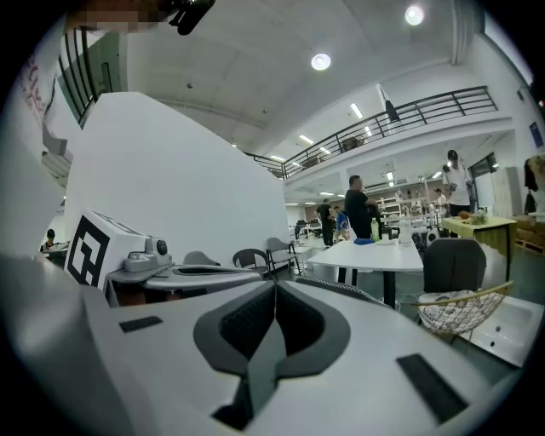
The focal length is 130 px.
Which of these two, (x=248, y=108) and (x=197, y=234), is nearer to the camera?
(x=197, y=234)

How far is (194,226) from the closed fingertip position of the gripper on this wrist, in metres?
1.873

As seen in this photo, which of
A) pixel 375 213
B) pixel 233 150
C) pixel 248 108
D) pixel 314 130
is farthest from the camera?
pixel 314 130

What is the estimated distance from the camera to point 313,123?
5.110m

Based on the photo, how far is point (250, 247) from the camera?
7.228 feet

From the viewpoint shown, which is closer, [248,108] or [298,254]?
[298,254]

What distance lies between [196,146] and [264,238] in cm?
201.6

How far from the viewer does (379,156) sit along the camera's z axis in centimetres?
254.0

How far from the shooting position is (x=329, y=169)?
3663mm

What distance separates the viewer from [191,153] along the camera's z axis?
1667mm

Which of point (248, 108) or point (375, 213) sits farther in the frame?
point (248, 108)

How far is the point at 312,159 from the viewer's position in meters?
4.603

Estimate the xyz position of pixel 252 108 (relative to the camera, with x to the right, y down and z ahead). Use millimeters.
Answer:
(-930, -4594, 4384)

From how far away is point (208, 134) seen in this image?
1.897 metres

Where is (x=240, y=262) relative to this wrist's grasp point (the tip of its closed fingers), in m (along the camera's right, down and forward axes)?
(-0.539, 0.653, 1.857)

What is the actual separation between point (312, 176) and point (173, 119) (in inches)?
158.21

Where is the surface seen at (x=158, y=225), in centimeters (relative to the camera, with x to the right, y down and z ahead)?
(-145.3, 8.4, 129.5)

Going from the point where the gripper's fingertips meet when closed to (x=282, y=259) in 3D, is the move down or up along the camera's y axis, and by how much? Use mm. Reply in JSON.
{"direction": "down", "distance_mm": 628}

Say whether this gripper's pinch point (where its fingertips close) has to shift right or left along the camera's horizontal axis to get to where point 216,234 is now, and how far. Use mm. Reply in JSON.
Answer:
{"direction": "left", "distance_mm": 862}

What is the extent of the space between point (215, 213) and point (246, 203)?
606 millimetres

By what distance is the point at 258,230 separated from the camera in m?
2.367

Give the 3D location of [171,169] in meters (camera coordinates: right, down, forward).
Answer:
(-1.440, -0.680, 1.456)

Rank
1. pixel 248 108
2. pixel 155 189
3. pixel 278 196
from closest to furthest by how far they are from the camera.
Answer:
1. pixel 155 189
2. pixel 278 196
3. pixel 248 108

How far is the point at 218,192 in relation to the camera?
6.339ft

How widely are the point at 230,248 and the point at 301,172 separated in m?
3.647

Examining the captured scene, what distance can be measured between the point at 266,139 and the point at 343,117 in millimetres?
3805

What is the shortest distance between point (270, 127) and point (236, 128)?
1.703m
